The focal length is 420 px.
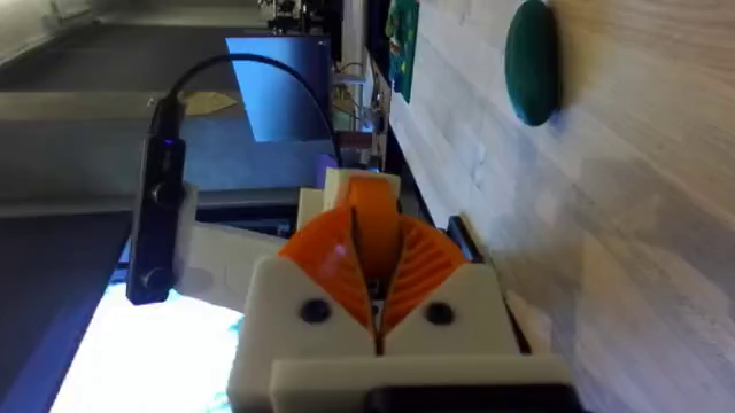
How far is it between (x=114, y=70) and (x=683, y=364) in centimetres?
452.4

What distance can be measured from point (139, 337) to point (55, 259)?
714 millimetres

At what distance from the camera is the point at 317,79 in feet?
5.505

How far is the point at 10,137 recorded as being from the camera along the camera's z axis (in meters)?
2.543

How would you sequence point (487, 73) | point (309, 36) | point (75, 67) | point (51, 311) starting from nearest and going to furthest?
1. point (487, 73)
2. point (309, 36)
3. point (51, 311)
4. point (75, 67)

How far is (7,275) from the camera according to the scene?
8.139ft

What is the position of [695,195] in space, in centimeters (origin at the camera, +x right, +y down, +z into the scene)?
(15.1, -0.2, 19.5)

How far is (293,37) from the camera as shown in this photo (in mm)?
1519

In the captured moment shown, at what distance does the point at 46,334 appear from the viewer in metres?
2.232

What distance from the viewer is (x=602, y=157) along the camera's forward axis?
0.844 feet

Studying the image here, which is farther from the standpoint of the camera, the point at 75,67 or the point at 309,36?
the point at 75,67

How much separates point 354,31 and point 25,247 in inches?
97.34

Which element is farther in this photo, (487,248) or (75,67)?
(75,67)

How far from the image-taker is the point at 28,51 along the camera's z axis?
4008 millimetres

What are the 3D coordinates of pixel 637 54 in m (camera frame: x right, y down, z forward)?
(0.143, -0.079, 0.225)

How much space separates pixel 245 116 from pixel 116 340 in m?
1.682

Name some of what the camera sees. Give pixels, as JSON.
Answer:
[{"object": "holder", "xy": [310, 207]}]

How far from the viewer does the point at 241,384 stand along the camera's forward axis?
0.367ft
